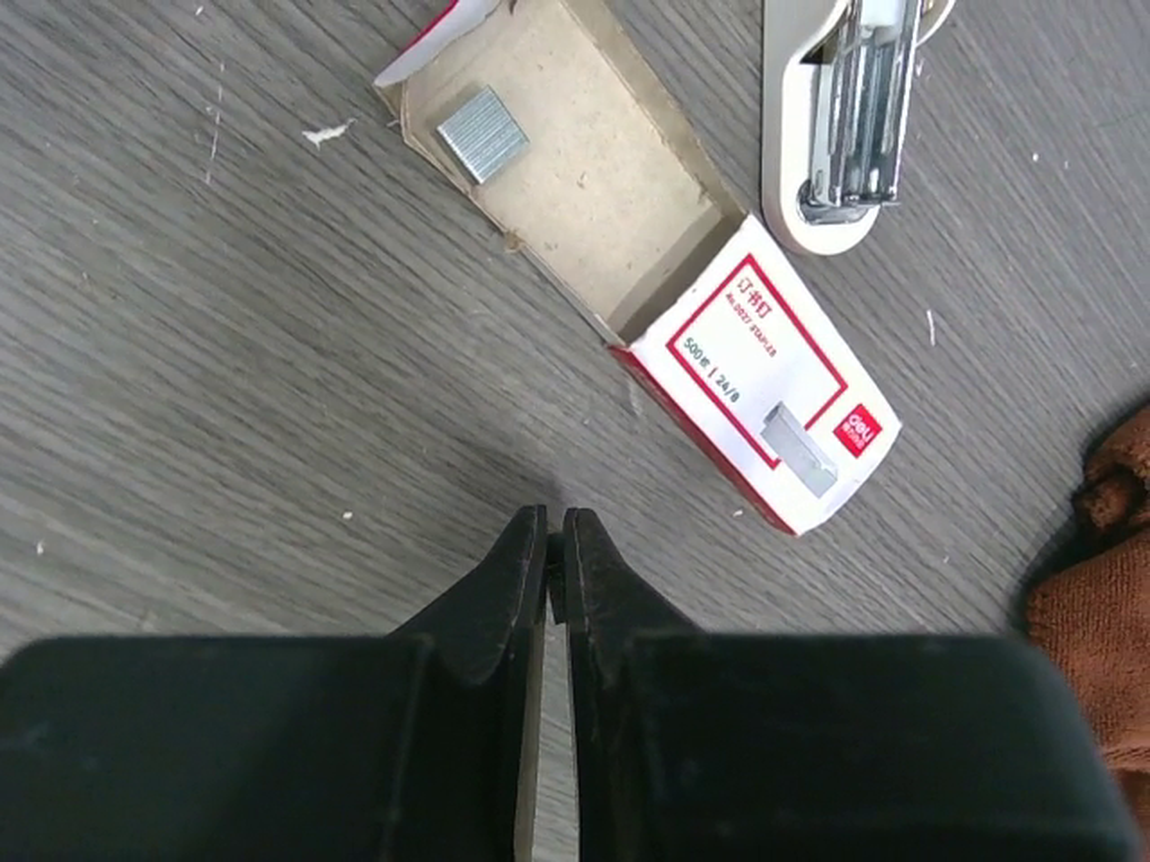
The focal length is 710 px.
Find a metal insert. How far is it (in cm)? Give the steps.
Location: (480, 133)
Edge pixels: (462, 107), (506, 166)
Apparent size = sqrt((506 - 462)**2 + (166 - 107)**2) = 74 px
Real size ~ 1.2 cm
Depth = focal length * real size / apparent size = 710 * 1.2 / 74 = 11.5 cm
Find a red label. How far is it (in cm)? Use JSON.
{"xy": [859, 426], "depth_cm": 16.7}
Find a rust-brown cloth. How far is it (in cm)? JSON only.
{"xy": [1088, 615], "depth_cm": 20.3}
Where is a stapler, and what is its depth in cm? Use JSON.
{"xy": [836, 54], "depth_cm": 13.8}
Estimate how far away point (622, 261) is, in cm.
14.6
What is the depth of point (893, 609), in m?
0.203
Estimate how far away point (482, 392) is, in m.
0.145
